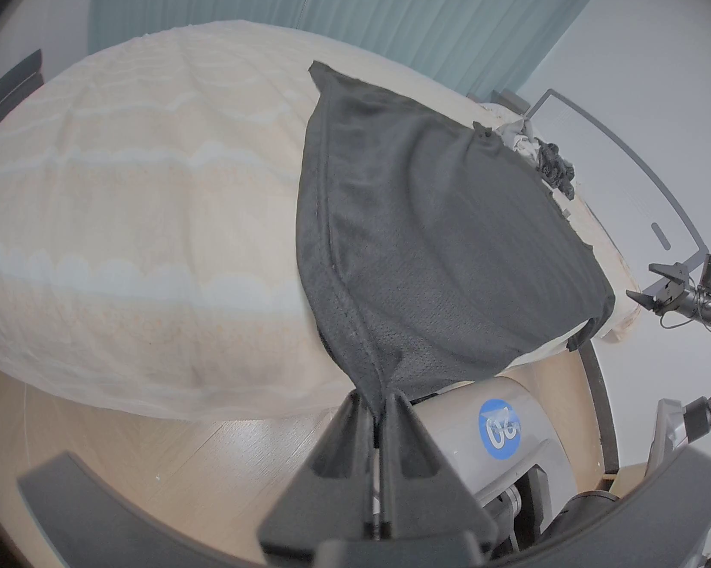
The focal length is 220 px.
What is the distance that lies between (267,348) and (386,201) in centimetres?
10.0

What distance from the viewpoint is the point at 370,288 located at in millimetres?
106

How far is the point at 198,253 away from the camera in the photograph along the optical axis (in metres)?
0.08

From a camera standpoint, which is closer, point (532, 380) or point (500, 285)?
point (500, 285)

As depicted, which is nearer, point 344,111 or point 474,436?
point 344,111

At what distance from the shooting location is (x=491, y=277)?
5.67 inches

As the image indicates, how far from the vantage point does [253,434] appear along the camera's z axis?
0.37 metres

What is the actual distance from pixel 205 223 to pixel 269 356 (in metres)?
0.07

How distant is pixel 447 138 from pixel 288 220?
28.4cm

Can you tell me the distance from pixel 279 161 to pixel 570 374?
1.48 meters

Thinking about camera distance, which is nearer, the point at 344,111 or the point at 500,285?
the point at 500,285

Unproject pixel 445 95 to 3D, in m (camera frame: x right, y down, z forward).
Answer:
(0.333, -0.730, 0.650)

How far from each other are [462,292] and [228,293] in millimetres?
119

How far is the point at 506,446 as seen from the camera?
24.4 cm

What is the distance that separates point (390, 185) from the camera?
130 millimetres

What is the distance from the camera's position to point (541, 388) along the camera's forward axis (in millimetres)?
718

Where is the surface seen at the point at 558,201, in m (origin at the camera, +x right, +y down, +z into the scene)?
(0.592, -0.240, 0.475)

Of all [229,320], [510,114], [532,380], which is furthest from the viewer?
[510,114]

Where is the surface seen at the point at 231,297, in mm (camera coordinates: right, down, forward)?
(-50, 6, 84)

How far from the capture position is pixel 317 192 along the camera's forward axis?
0.11 m

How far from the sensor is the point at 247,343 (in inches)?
3.58

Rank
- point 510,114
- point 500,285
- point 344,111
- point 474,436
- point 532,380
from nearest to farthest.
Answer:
point 500,285 → point 344,111 → point 474,436 → point 532,380 → point 510,114

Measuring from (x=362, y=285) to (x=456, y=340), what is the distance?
0.06 meters
